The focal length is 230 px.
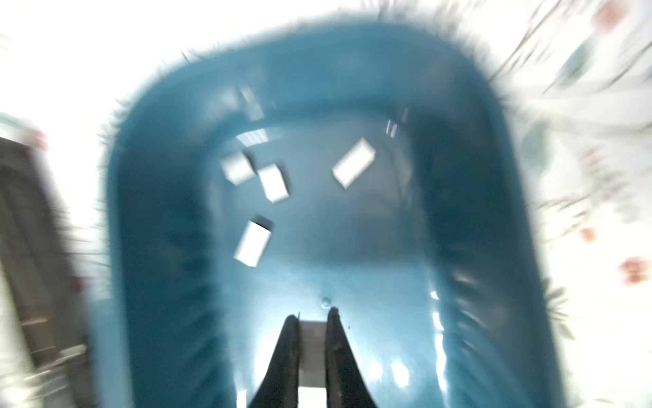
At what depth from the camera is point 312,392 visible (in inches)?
2.89

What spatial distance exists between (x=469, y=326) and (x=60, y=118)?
0.294 meters

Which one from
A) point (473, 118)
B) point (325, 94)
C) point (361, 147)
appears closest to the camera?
point (473, 118)

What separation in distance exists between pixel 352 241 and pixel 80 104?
215 mm

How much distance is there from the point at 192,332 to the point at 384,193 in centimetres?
13.5

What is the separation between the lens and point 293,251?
14.7 centimetres

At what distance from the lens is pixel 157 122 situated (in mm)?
105

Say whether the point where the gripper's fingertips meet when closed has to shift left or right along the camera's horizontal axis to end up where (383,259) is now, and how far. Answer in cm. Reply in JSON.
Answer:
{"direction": "right", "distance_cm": 4.5}

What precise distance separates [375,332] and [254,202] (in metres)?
0.108

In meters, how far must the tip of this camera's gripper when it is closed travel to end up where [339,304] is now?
0.055

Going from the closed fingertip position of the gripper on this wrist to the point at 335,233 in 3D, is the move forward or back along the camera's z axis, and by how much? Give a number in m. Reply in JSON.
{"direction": "forward", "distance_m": 0.052}

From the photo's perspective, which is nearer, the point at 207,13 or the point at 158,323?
the point at 158,323

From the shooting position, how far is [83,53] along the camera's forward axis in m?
0.167

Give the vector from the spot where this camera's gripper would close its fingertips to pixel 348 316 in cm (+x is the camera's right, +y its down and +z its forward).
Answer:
(2.3, 1.9, 5.0)

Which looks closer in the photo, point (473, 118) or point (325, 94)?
point (473, 118)

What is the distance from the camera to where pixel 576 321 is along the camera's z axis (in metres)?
0.138

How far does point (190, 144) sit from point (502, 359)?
0.180 metres

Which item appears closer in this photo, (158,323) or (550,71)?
(158,323)

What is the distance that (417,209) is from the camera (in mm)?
141

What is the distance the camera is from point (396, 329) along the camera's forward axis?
0.142m

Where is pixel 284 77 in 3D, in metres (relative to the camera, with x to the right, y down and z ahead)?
(-0.014, -0.054, 0.108)

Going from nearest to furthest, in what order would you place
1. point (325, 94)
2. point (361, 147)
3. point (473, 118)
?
point (473, 118) → point (325, 94) → point (361, 147)

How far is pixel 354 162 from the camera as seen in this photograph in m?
0.144

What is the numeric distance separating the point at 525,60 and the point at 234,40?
0.631 feet

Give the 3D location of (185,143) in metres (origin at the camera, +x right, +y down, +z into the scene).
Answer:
(-0.070, -0.028, 0.125)

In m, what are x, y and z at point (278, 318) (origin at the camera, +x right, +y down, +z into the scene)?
(-0.022, 0.071, 0.145)

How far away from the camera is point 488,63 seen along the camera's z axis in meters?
0.147
